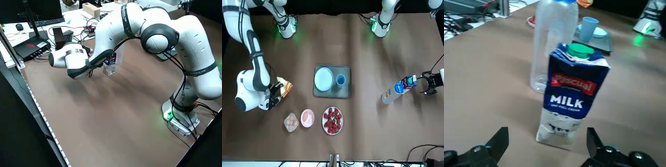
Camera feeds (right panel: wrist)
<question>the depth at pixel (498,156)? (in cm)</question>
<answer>Pixel (498,156) lies at roughly 11.7 cm from the camera.</answer>
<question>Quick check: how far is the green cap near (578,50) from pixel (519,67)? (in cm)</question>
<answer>Straight-line distance, the green cap near (578,50) to pixel (519,67): 31.3 cm.</answer>
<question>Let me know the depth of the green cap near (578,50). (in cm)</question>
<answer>The camera sees the green cap near (578,50) at a depth of 17.9 cm.</answer>
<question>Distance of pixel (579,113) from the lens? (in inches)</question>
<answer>The estimated depth of pixel (579,113) from the camera is 7.7 in.</answer>
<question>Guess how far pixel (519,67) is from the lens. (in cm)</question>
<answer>From where the picture was taken, pixel (519,67) is about 45.4 cm away.</answer>
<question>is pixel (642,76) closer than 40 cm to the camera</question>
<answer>no</answer>
